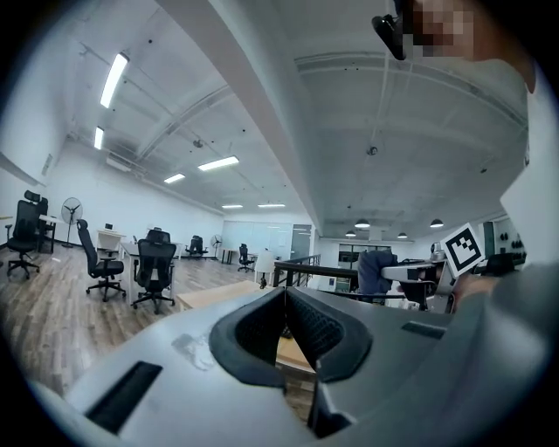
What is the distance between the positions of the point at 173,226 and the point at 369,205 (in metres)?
8.371

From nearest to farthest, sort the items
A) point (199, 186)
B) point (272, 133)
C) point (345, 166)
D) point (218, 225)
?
point (272, 133) < point (345, 166) < point (199, 186) < point (218, 225)

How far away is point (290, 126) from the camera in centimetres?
119.6

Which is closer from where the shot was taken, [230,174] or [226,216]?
[230,174]

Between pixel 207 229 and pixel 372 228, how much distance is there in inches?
331.62

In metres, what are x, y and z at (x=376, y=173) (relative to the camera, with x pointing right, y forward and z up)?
(2.665, 3.143, 1.404)

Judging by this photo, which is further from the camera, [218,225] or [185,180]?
[218,225]

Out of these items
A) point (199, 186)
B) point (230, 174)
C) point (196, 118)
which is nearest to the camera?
point (196, 118)

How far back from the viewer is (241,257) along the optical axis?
5.007 m

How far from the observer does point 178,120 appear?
1.839 meters

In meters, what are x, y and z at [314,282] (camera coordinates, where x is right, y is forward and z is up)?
(0.969, 3.809, -1.842)

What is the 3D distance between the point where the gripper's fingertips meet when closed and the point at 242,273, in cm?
511.2

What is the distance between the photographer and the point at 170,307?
1419 mm

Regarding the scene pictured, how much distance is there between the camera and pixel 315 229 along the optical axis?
5794 mm

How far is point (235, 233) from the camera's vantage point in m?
6.567

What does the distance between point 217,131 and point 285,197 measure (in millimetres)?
4081

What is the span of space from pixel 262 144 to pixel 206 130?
1.394m

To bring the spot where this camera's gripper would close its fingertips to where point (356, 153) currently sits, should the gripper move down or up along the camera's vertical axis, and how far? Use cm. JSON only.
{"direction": "up", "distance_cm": 168.8}

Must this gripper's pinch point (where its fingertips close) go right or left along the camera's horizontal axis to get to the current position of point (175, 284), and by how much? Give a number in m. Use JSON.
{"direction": "left", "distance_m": 2.368}

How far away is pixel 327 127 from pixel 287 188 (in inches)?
125.41

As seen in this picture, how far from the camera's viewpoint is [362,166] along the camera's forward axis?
9.940 feet

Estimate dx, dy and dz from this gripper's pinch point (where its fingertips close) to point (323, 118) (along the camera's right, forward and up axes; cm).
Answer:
(74.1, 187.5, 196.8)

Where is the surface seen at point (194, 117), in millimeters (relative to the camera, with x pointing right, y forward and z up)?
(-1705, 1862, 2045)

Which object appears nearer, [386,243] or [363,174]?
[363,174]

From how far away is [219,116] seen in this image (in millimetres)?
2120

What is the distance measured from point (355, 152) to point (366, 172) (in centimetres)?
90.3

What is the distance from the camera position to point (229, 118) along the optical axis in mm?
2186
